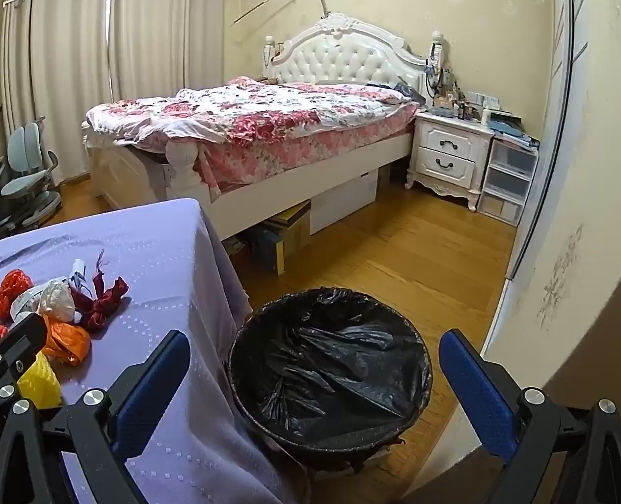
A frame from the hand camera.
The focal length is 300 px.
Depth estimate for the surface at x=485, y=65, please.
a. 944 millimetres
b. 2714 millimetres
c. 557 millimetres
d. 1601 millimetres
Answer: d. 1601 millimetres
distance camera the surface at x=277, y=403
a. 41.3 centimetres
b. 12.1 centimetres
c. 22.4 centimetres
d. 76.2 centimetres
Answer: a. 41.3 centimetres
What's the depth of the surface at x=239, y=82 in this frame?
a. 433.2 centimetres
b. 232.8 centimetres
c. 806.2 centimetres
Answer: b. 232.8 centimetres
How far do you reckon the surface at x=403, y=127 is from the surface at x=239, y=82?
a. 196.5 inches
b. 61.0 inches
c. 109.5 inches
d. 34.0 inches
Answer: b. 61.0 inches
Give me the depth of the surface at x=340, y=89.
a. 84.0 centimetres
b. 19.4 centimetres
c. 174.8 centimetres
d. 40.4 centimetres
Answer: c. 174.8 centimetres
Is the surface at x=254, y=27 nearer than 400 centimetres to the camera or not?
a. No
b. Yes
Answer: b. Yes
